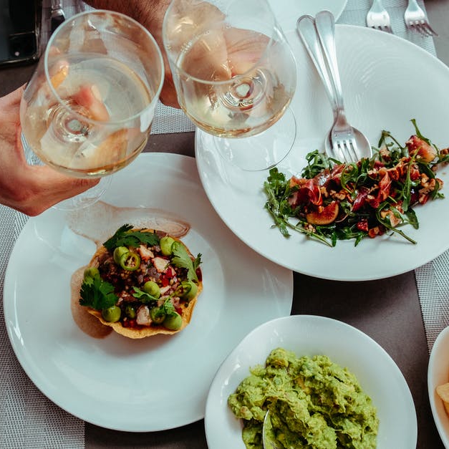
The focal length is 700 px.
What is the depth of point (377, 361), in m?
0.593
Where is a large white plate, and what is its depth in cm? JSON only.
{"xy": [371, 107], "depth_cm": 70.0}
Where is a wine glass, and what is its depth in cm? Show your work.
Position in the image: (92, 98)
Edges: (59, 208), (118, 13)
Span in the image = sqrt((118 - 59)^2 + (208 - 13)^2) = 204 px
Actual span: about 14.6 cm
Distance = focal length * actual span / span in the image = 700 * 14.6 / 204 = 50.1 cm
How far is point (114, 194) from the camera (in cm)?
68.1
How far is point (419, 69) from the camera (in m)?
0.694
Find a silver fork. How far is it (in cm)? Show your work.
Position in the image: (331, 80)
Edges: (311, 16), (351, 161)
Span in the image = sqrt((351 - 311)^2 + (161 - 16)^2) = 150 px
Actual span: about 14.9 cm
Distance = focal length * actual span / span in the image = 700 * 14.9 / 150 = 69.5 cm
